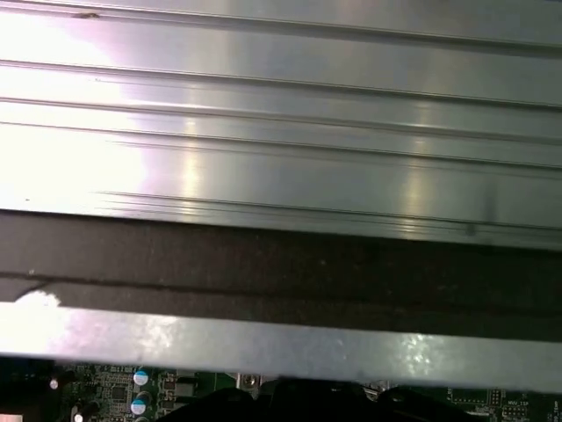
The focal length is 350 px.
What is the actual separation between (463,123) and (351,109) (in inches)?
2.78

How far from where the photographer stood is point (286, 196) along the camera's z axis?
0.718ft

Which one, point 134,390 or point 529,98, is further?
point 529,98

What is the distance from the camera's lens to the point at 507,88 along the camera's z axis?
0.713 feet

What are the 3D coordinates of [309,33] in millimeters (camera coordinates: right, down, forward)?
(19, -116, 221)

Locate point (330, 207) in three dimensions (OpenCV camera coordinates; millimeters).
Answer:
(32, -6, 218)

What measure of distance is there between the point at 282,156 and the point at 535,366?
7.36 inches

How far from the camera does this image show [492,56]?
0.22 meters

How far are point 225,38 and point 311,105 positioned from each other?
7.0cm

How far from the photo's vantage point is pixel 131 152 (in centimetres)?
22.1

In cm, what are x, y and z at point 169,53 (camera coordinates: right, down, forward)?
(-7.1, -10.4, 22.1)

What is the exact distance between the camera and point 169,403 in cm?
18.7

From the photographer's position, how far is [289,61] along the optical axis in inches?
8.68

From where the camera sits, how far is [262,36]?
22.1cm

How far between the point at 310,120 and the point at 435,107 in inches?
3.12

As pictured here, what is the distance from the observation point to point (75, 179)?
0.22 meters

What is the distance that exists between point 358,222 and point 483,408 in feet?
0.41

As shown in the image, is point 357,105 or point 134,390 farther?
point 357,105

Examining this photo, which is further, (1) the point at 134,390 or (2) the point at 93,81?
(2) the point at 93,81

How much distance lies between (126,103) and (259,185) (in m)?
0.10

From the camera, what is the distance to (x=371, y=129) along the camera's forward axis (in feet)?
0.72
